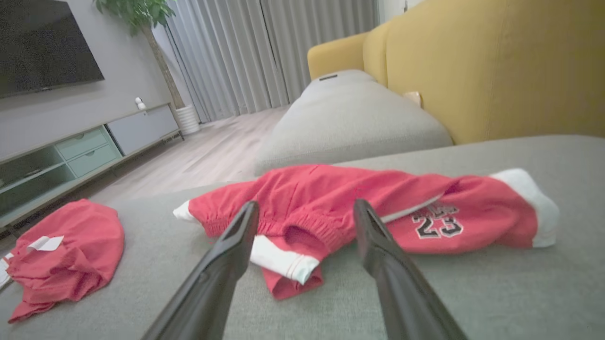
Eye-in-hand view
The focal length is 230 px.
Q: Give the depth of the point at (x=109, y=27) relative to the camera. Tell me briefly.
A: 99.1 inches from the camera.
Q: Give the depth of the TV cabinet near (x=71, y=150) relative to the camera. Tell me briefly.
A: 68.5 inches from the camera.
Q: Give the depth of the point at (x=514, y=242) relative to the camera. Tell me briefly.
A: 7.4 inches from the camera.
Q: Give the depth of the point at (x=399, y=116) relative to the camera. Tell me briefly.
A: 26.7 inches from the camera.
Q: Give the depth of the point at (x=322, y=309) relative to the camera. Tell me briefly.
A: 7.2 inches from the camera.
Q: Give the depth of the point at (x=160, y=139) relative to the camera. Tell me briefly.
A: 103.9 inches from the camera.
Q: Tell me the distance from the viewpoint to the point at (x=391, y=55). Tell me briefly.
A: Estimated at 50.6 inches.
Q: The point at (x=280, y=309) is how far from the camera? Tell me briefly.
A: Approximately 7.5 inches.
